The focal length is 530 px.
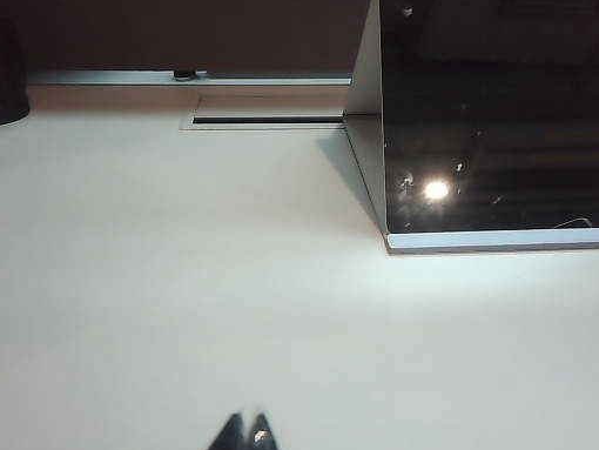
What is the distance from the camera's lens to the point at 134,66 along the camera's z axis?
0.669 meters

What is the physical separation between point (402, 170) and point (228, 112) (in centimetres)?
26.9

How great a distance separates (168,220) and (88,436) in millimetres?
186

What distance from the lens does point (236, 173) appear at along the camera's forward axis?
1.530 feet

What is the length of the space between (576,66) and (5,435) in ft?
1.406

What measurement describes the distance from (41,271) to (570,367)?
0.317 meters

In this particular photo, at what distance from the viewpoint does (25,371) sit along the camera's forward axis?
271mm

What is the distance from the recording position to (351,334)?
30.0cm

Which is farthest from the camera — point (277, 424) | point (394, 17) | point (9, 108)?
point (9, 108)

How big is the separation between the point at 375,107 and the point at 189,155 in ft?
0.603

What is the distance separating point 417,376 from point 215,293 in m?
0.130

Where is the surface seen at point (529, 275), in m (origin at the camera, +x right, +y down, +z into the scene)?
(0.151, 0.033, 0.350)

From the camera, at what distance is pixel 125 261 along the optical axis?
0.352 m

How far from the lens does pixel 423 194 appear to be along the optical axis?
0.389 m

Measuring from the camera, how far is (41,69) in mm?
662

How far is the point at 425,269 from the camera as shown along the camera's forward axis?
353 millimetres

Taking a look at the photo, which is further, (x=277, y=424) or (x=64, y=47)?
(x=64, y=47)

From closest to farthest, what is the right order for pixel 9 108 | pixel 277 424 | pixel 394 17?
1. pixel 277 424
2. pixel 394 17
3. pixel 9 108

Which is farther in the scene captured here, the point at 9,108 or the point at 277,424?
the point at 9,108

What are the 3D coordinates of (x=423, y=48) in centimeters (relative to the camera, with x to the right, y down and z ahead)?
(9.0, -12.8, 38.8)

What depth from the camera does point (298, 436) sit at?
243 millimetres

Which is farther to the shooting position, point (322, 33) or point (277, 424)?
point (322, 33)

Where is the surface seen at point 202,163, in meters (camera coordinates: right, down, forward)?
(-0.088, -0.055, 0.480)
